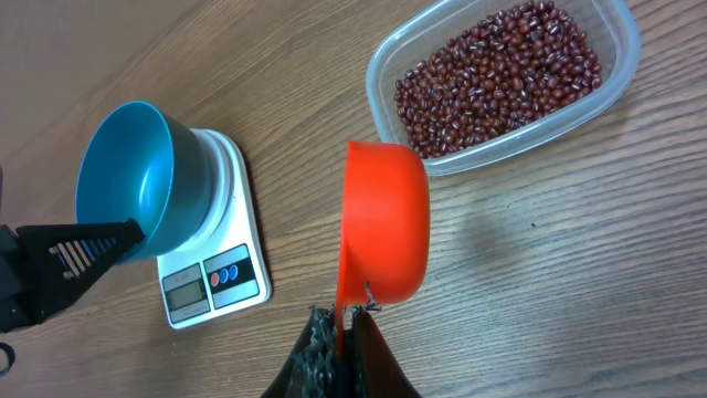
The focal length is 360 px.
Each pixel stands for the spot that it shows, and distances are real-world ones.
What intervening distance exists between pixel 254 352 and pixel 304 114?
25.7 centimetres

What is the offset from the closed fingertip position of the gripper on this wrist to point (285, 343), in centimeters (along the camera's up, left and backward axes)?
(-11.0, 6.4, -26.1)

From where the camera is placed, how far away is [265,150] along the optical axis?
409 millimetres

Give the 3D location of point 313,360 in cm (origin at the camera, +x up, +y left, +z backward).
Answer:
(-3.0, 0.7, -6.6)

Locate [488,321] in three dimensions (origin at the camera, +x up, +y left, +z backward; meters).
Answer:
(-0.094, -0.105, -0.271)

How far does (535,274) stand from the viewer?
0.261 m

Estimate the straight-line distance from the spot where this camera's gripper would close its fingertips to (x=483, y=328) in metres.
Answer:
0.215

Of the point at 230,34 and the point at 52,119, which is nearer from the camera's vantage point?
the point at 230,34

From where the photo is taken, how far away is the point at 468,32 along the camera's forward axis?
0.264 m

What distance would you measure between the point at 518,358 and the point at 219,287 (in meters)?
0.294

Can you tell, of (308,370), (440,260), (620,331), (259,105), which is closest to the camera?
(308,370)

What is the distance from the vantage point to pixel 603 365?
234mm

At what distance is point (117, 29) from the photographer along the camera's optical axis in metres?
0.532

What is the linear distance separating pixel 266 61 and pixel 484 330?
37.0cm

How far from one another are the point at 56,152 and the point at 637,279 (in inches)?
34.04

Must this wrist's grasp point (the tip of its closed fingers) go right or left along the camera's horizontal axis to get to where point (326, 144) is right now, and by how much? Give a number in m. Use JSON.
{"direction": "left", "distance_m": 0.025}

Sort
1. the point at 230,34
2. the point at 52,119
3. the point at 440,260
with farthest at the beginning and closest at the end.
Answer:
the point at 52,119 → the point at 230,34 → the point at 440,260

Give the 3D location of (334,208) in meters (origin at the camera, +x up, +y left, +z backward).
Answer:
(-0.011, 0.016, -0.353)

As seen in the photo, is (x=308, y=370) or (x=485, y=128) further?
(x=485, y=128)

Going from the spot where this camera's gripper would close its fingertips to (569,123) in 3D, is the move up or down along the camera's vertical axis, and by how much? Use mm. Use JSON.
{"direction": "up", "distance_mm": 78}

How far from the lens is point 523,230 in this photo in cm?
27.0

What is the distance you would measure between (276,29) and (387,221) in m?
0.411

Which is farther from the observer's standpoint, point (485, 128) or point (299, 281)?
point (299, 281)

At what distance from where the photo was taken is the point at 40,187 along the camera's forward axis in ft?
2.208

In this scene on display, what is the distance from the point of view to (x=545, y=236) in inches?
10.32

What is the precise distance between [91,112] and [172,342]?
17.58 inches

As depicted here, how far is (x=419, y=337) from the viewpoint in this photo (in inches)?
11.60
